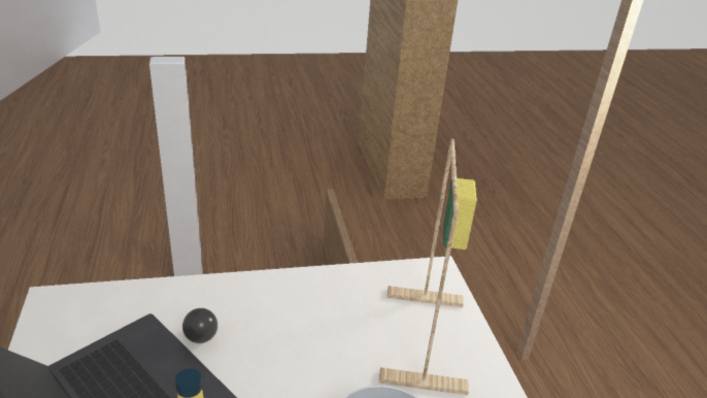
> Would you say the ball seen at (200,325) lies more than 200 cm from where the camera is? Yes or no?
no
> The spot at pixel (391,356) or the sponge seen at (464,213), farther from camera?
the spot at pixel (391,356)
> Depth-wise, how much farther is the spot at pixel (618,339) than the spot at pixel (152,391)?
148.7 cm
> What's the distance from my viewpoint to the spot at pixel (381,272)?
138.0 cm
